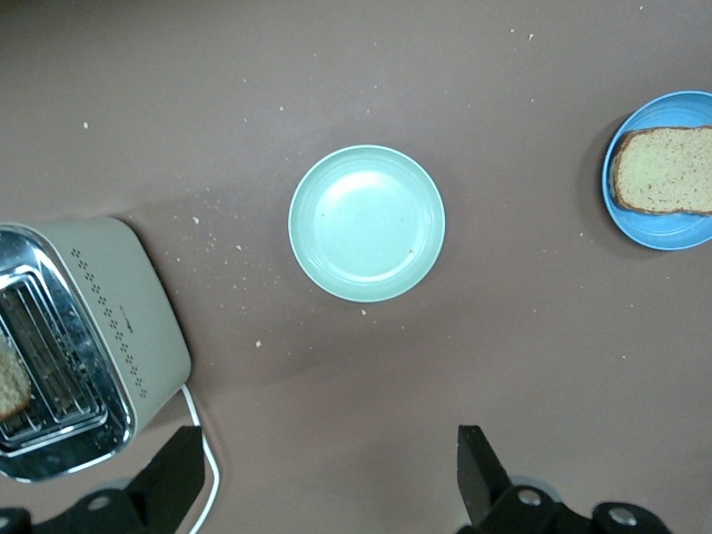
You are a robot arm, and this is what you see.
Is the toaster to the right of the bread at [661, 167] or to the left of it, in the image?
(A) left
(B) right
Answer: (A)
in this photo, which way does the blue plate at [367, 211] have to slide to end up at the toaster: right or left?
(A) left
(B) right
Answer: (A)
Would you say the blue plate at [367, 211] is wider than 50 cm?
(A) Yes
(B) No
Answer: (B)
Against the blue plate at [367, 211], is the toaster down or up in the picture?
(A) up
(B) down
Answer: (B)
